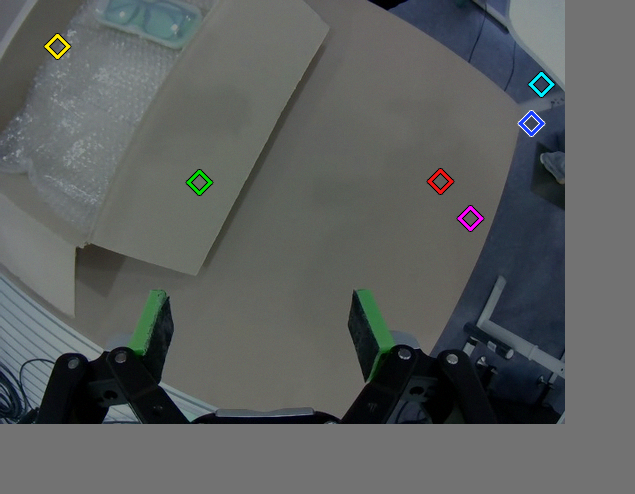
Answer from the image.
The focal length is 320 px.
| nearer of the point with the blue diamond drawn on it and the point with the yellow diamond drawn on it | point with the yellow diamond drawn on it |
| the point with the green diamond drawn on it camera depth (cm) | 31.5 |
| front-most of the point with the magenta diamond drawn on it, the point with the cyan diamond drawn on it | point with the magenta diamond drawn on it |
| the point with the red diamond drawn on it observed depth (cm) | 38.5 |
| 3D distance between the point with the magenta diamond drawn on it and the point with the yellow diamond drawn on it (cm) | 63.7 |
